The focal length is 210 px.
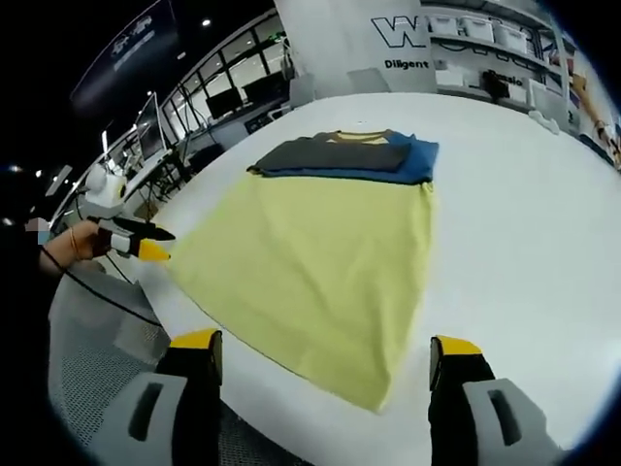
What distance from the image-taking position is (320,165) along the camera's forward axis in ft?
1.044

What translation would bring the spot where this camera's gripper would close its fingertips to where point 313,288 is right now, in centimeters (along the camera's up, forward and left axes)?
(1.6, 4.7, 1.8)

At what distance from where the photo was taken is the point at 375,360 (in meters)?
0.121

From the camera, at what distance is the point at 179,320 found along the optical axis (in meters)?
0.185

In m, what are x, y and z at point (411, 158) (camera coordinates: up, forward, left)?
(0.131, 0.274, -0.138)

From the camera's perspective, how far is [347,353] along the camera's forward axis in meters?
0.130

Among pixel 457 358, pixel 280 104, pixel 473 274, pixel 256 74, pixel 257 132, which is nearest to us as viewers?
pixel 457 358

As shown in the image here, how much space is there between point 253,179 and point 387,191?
0.840 feet

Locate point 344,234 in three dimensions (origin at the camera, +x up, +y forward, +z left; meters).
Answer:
(0.009, 0.208, -0.023)

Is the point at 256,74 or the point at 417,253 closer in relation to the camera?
the point at 417,253

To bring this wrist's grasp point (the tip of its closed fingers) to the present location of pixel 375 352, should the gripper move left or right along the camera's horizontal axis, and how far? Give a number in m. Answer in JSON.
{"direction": "right", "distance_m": 0.026}

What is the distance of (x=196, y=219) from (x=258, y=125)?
82.51 inches

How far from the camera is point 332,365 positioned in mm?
126

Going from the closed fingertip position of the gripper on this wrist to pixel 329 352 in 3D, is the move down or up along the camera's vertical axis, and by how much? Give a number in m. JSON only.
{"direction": "down", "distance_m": 0.024}

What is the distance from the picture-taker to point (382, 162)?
0.925ft

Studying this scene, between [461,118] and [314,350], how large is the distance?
0.633m

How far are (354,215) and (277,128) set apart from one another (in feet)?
2.012

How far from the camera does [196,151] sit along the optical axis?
235.4 centimetres

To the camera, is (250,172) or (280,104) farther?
(280,104)

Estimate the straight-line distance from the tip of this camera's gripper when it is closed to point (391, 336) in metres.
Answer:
0.040

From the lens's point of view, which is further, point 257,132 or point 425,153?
point 257,132

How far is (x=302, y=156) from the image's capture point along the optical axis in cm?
36.4

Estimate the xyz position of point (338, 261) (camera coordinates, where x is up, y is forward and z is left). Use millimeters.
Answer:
(-17, 188, -15)

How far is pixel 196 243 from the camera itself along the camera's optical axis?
10.94 inches

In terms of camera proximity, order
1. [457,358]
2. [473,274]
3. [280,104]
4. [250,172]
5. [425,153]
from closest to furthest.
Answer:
[457,358], [473,274], [425,153], [250,172], [280,104]

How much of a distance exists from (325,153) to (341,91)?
2.415 m

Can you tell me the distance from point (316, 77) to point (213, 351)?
276.5 centimetres
